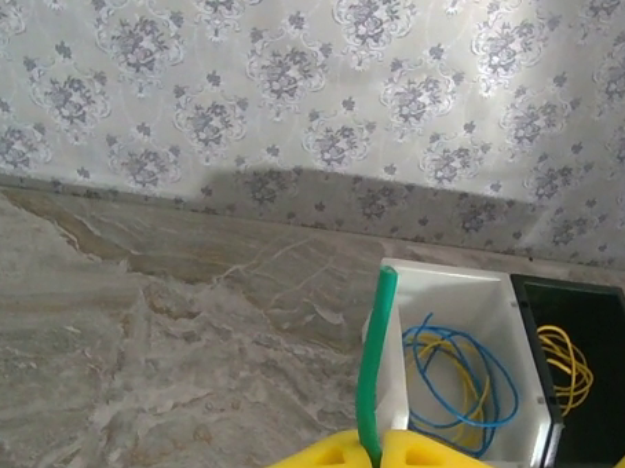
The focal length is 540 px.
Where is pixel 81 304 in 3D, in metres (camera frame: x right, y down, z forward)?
(-0.192, 0.060, 0.467)

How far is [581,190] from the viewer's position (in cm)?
55.7

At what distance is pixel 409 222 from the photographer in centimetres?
59.3

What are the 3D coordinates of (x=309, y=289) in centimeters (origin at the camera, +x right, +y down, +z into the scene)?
(-0.2, 5.4, 52.1)

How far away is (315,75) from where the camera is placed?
46.4 centimetres

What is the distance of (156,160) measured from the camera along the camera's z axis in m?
0.535

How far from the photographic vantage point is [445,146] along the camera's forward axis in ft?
1.698

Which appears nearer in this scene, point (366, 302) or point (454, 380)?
point (454, 380)

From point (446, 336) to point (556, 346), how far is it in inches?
5.13

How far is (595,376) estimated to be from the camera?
1.619 feet

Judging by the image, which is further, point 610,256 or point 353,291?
point 610,256

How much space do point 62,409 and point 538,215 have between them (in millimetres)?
494

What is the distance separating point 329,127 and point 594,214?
319 millimetres

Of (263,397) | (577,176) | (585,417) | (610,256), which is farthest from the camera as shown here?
(610,256)

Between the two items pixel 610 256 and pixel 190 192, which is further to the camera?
pixel 610 256

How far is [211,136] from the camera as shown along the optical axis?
51.3cm

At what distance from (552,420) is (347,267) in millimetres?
244

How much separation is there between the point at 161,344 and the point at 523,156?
0.380 meters

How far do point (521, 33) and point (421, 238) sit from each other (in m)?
0.252

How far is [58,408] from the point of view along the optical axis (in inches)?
16.05

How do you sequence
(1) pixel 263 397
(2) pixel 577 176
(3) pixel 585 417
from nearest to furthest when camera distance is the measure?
(1) pixel 263 397, (3) pixel 585 417, (2) pixel 577 176

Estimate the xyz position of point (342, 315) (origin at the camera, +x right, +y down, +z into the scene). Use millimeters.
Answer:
(29, 77, 508)

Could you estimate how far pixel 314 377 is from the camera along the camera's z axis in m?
0.459
